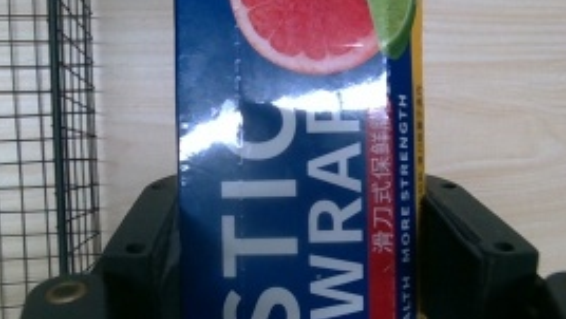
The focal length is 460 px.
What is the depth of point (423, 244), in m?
0.087
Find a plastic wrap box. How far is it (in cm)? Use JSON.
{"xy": [298, 189], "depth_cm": 8.3}
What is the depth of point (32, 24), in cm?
24.3
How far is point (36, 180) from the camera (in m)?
0.249
